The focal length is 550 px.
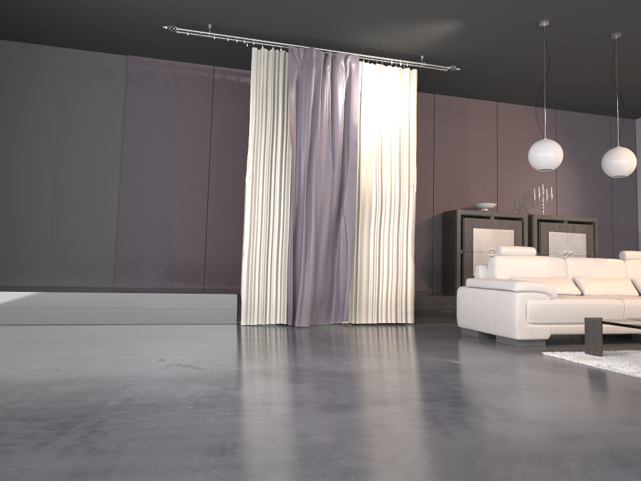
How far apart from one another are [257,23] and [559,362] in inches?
161

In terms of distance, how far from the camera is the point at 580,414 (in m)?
2.45

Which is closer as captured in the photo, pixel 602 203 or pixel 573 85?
pixel 573 85

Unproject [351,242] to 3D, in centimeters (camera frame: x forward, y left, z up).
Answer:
(571, -32, -30)

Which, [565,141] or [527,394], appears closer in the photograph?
[527,394]

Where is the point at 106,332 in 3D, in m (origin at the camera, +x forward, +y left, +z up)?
(4.68, 1.81, -1.01)

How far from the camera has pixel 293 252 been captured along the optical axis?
5.59m

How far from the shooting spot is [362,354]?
12.8 feet

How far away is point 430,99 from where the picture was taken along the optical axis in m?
7.61

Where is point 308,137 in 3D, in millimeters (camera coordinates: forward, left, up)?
(5661, 125, 772)

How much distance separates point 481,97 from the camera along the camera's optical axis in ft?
25.3

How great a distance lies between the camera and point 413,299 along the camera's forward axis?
19.8 feet

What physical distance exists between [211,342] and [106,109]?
3.46m

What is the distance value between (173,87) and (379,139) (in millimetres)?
2565

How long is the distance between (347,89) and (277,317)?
2.50 meters

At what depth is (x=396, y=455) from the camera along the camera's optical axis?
6.08 ft

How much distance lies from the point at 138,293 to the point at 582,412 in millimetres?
4124

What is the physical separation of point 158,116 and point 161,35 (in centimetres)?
101

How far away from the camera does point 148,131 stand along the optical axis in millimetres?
6496

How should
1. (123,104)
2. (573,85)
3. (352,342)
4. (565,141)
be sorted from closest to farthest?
1. (352,342)
2. (123,104)
3. (573,85)
4. (565,141)

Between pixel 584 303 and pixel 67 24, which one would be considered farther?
pixel 67 24

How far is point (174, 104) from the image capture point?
661 cm

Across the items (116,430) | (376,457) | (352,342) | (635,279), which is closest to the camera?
(376,457)
